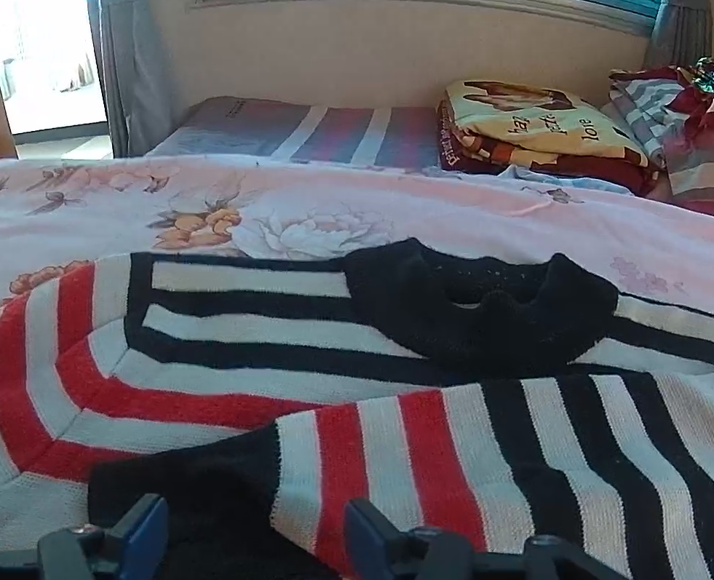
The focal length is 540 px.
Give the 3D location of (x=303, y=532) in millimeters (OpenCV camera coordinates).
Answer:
(-17, 83, 172)

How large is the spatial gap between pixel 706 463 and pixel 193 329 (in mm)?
262

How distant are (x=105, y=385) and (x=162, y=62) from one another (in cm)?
185.3

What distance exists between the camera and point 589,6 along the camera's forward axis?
1.557 m

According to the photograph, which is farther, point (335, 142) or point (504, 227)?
point (335, 142)

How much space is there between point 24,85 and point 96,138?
0.870 meters

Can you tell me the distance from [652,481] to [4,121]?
2.799m

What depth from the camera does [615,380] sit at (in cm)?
24.8

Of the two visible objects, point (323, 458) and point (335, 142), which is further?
point (335, 142)

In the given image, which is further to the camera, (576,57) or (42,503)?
(576,57)

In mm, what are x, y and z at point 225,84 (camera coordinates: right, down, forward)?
(-440, -753, 1815)

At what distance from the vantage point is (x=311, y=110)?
5.617ft

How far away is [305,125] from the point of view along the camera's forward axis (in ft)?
5.190

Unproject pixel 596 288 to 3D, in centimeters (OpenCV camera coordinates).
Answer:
(14.9, -0.6, 31.4)

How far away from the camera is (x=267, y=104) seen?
1.777 metres

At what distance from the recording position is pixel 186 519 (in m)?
0.177

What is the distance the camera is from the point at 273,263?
329mm

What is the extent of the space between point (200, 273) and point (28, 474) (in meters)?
0.158

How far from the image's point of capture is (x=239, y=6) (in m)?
1.683

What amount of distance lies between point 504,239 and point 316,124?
132.4cm

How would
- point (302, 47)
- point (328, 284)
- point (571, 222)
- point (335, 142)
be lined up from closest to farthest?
point (328, 284) → point (571, 222) → point (335, 142) → point (302, 47)

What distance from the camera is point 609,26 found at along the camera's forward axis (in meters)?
1.566

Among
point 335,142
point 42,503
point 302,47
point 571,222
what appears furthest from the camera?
point 302,47
